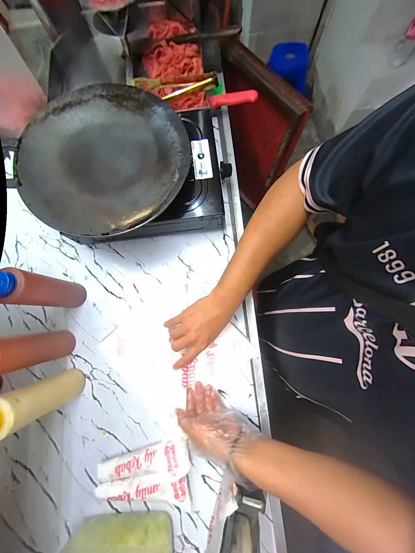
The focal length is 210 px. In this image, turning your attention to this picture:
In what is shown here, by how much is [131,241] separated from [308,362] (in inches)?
17.57

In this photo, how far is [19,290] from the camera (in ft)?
1.108

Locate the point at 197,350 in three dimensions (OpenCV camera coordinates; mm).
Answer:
(-20, 143, 397)

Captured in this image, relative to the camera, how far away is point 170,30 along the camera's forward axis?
56.0 cm

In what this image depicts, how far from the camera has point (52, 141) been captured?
0.413 m

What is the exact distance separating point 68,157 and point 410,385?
1.949ft

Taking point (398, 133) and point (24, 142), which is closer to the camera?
point (398, 133)

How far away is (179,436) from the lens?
41.2 cm

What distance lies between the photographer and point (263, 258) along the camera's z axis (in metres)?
0.364

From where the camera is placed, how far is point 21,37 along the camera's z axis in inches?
27.95

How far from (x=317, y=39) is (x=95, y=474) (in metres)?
2.286

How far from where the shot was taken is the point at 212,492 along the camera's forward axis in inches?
16.19

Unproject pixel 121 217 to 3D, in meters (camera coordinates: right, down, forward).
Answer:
(-0.160, -0.110, 0.383)

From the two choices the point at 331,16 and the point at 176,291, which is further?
the point at 331,16

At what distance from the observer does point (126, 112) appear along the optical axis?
427 mm

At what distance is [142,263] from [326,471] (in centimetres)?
50.0

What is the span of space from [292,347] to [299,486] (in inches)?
7.44

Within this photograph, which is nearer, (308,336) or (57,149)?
(308,336)

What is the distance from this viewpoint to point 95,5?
1.501ft

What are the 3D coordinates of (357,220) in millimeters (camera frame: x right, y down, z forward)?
(172, -64, 237)

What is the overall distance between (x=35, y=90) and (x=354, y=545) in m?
1.059

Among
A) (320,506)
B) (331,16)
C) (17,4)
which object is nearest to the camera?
(320,506)

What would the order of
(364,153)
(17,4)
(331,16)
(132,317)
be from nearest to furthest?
(364,153)
(132,317)
(17,4)
(331,16)
